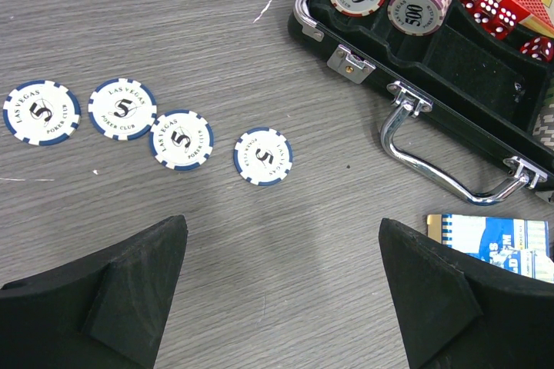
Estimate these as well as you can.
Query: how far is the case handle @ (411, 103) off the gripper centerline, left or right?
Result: 8.7 cm to the right.
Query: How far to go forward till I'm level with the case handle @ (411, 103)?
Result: 10.4 cm.
